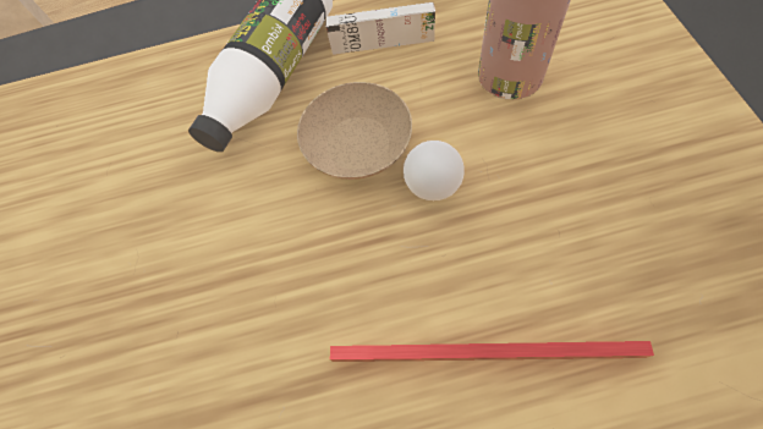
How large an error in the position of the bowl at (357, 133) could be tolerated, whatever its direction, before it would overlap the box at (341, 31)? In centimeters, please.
6 cm.
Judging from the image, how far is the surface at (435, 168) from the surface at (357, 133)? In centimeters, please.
9 cm.
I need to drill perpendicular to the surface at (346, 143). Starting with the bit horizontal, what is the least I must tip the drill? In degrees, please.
90 degrees.
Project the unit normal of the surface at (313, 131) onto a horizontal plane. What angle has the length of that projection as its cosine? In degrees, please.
45 degrees.
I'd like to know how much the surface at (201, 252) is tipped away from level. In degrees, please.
0 degrees.
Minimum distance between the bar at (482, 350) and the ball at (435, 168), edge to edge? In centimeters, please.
10 cm.
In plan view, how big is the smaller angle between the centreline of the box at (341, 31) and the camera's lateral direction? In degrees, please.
5 degrees.
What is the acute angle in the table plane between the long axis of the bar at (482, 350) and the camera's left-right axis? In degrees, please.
0 degrees.
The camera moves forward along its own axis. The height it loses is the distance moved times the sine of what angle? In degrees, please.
64 degrees.
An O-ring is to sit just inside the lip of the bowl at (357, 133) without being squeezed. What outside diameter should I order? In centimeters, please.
9 cm.
